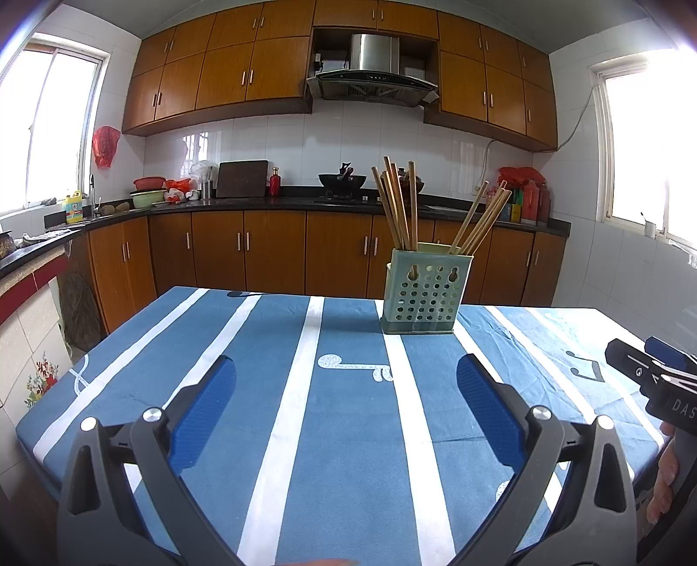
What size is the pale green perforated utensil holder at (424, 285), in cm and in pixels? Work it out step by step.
Actual span ≈ 15.9 cm
Opposite edges: (420, 333), (432, 243)
Span in pixels = √((432 − 420)² + (333 − 243)²) = 91 px
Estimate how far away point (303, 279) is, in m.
1.64
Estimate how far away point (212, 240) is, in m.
1.54
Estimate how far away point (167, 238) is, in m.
1.52
